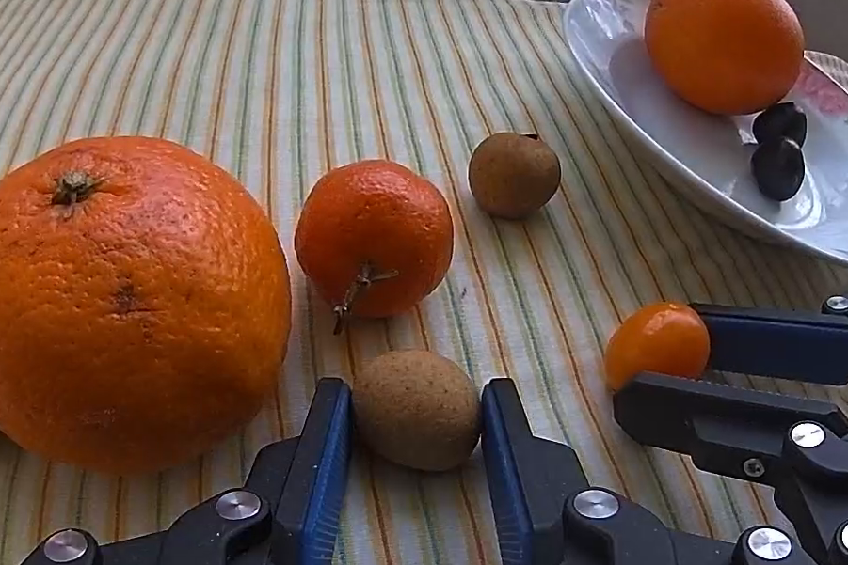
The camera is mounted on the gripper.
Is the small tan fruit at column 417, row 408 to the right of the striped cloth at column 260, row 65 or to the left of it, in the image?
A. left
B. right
B.
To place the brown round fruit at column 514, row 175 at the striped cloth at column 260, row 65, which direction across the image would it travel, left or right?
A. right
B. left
B.
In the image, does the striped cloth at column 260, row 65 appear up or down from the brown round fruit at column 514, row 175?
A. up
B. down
A.
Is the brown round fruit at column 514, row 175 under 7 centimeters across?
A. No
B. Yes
B.
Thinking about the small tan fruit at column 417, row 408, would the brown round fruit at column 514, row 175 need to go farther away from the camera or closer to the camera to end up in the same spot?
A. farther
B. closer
B.
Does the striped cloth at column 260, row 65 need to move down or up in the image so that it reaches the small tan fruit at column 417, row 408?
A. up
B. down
B.
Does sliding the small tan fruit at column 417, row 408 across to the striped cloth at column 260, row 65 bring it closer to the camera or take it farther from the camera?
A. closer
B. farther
B.
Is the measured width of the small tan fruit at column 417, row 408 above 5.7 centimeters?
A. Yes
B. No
B.
